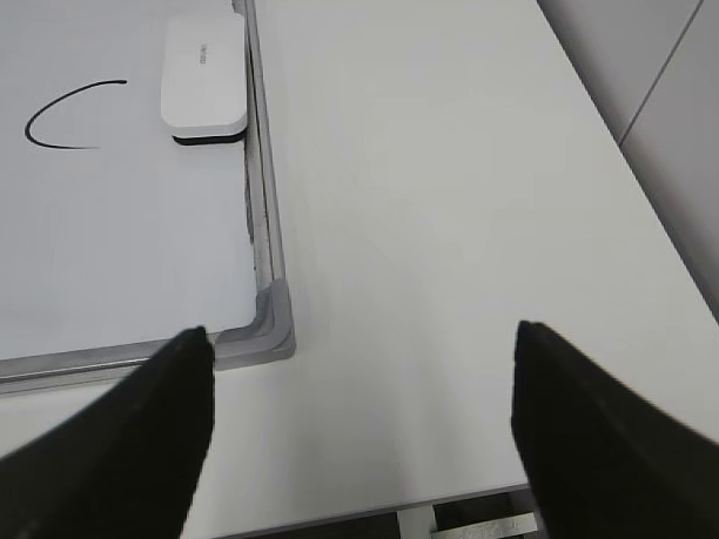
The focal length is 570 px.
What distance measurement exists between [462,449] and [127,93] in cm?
35.6

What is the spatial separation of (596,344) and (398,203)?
15.6 cm

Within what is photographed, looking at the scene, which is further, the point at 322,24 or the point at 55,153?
the point at 322,24

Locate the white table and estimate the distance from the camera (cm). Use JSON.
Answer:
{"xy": [459, 219], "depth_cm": 39.6}

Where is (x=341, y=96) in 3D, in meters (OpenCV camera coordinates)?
(-0.015, -0.139, 0.459)

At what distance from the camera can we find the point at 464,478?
0.304 m

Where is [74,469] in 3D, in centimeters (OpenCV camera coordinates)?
(-3.5, 2.4, 7.3)

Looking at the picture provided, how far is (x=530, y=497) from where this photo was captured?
1.013ft

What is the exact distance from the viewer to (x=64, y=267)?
360mm

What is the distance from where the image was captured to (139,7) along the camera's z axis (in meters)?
0.507

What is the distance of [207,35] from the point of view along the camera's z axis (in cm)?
45.4

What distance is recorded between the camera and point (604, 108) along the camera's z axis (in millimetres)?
480

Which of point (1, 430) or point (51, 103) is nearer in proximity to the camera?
point (1, 430)

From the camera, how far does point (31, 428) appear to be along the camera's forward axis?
0.311 metres

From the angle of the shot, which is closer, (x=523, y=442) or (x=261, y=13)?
(x=523, y=442)

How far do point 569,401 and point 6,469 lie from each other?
80 millimetres

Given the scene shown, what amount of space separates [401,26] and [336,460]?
1.257 feet

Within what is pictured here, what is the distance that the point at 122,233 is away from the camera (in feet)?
1.233
